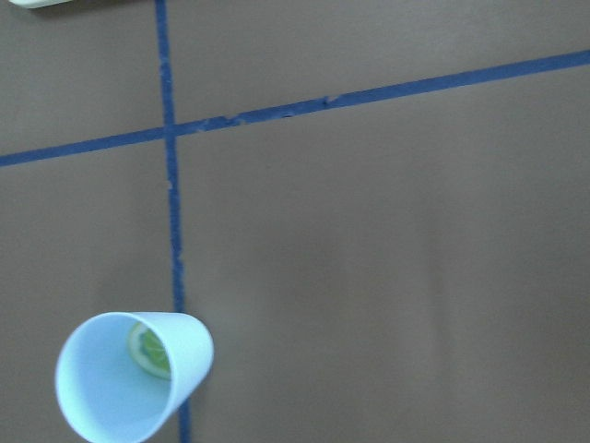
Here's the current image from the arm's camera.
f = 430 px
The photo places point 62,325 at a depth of 35.1 centimeters.
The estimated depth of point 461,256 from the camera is 29.8 centimeters.
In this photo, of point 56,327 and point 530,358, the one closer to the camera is point 530,358.
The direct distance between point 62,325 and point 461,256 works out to 31.9 centimeters.
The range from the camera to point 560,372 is 28.0 centimeters.
